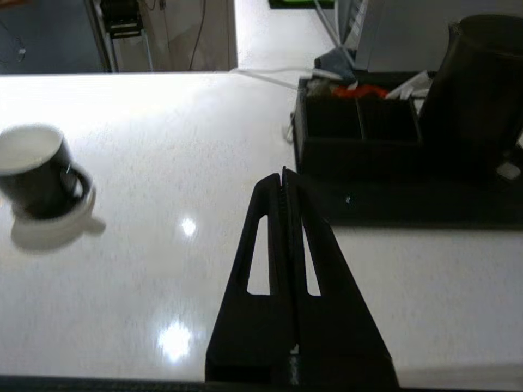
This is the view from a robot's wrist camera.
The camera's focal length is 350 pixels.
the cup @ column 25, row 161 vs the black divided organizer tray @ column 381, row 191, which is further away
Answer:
black divided organizer tray
